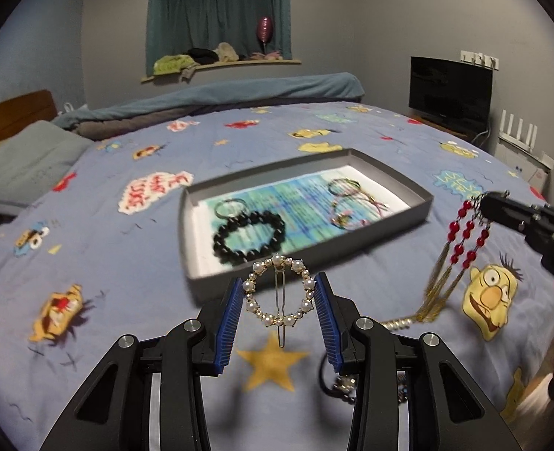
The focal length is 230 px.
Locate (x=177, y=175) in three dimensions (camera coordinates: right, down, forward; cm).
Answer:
(-20.4, -10.3, 43.0)

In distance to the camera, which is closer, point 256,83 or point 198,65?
point 256,83

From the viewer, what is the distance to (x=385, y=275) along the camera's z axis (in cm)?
19.7

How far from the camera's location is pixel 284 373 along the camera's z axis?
0.465ft

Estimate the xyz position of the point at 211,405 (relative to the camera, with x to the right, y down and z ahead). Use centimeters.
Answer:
(-4.7, 12.6, 11.9)

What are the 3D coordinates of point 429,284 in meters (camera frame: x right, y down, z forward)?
(0.142, 0.056, 0.174)

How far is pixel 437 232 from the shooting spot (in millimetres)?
234

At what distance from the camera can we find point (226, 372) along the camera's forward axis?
14.0 centimetres

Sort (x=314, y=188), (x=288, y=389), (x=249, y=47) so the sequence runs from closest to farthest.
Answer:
1. (x=288, y=389)
2. (x=314, y=188)
3. (x=249, y=47)

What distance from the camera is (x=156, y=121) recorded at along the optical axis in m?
0.935

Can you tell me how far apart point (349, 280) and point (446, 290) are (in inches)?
3.91

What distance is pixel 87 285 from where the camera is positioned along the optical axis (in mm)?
202

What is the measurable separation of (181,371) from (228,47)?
2.803 m

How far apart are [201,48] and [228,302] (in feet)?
9.631

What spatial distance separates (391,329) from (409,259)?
85 mm

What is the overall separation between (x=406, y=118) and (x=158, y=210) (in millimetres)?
994

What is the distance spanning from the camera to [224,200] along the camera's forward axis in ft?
1.092

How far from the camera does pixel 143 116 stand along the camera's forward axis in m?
0.909

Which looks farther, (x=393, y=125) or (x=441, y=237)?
(x=393, y=125)

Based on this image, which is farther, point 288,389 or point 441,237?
point 441,237

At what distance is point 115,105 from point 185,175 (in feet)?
7.074

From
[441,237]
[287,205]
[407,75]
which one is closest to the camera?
[441,237]

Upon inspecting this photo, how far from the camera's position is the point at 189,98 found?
3.183ft
